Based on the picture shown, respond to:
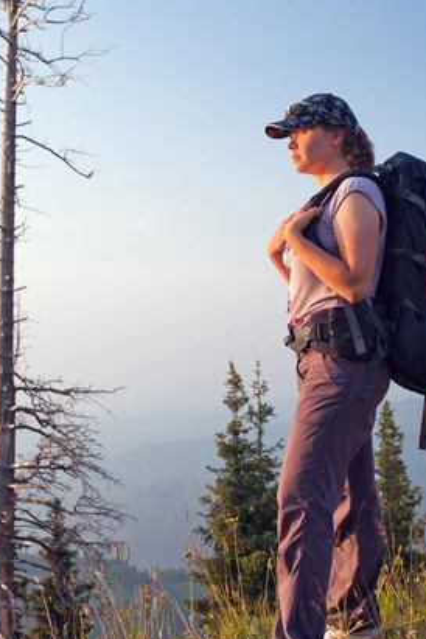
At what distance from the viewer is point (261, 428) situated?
28178 mm

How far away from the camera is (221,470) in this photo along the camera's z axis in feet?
90.7

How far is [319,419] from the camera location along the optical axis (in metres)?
3.13

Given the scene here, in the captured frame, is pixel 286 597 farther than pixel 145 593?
No

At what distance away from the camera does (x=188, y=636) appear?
424cm

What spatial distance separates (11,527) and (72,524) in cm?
107

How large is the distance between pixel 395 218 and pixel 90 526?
986cm

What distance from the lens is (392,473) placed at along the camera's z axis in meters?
26.9

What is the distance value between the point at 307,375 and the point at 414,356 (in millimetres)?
475

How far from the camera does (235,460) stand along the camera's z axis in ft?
90.8

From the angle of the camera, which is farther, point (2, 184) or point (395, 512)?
point (395, 512)

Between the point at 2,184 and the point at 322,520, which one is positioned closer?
the point at 322,520

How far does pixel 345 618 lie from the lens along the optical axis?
11.8 feet

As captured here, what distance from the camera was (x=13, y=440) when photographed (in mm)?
12541

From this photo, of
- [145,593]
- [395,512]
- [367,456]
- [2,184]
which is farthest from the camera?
[395,512]

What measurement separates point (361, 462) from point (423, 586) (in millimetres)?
1371

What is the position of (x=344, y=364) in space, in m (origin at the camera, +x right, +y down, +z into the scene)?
(0.57, 0.19, 3.13)

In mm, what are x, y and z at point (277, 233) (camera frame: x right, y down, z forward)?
(307, -408, 3409)

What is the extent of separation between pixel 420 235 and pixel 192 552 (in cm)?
252

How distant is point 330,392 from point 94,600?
2.51 metres

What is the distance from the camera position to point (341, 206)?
310 centimetres

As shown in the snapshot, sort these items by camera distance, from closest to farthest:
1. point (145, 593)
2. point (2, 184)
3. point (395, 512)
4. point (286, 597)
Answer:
point (286, 597) < point (145, 593) < point (2, 184) < point (395, 512)

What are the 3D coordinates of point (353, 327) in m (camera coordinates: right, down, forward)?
(0.60, 0.03, 3.07)
